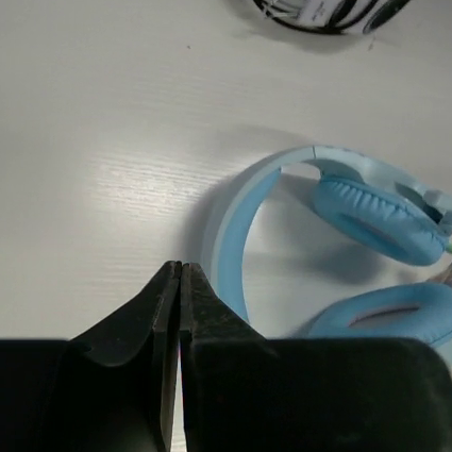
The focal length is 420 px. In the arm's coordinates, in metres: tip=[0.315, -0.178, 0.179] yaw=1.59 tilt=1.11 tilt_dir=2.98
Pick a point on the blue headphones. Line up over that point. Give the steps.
Blue headphones: pixel (369, 199)
Where the gripper would land: (109, 286)
Error right in the image ≈ 0.174 m
Error up in the image ≈ 0.061 m
Image right, in the arm's axes = (cos(yaw), sin(yaw)) = (cos(1.59), sin(1.59)) = (-0.019, 1.000)
Image up, in the arm's axes = (-sin(yaw), cos(yaw)) = (-1.000, -0.019)
Move = error right · image right + error up · image up = 0.174 · (-0.019, 1.000) + 0.061 · (-1.000, -0.019) = (-0.064, 0.173) m
New position = tip + move = (0.315, -0.178) + (-0.064, 0.173) = (0.251, -0.005) m
Length of the move = √((-0.064)² + 0.173²) = 0.184 m
Lined up before the move (within 0.02 m)? 0.184 ≥ 0.02, so no
